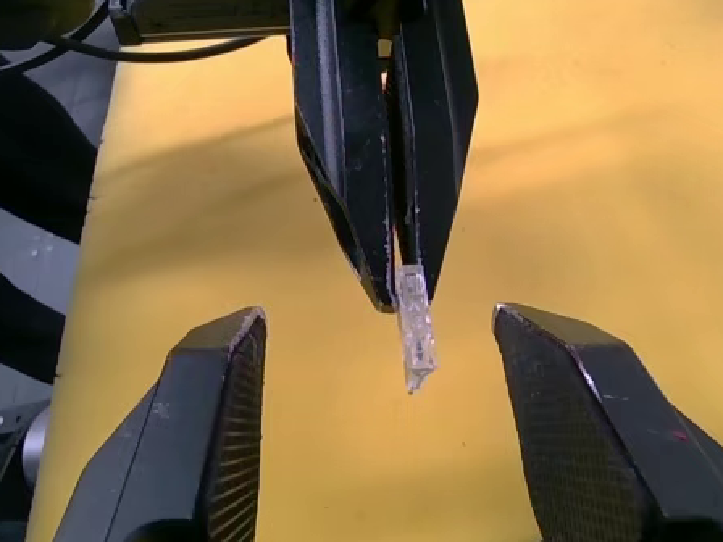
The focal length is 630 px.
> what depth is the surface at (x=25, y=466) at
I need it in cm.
Approximately 47.4 centimeters.
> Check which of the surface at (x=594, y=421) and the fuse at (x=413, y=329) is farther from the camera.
The fuse at (x=413, y=329) is deeper.
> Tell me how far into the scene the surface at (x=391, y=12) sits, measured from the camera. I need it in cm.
That's 12.2 centimeters.
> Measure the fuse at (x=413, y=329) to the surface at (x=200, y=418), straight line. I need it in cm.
approx 4.5 centimeters
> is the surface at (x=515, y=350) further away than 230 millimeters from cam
nope
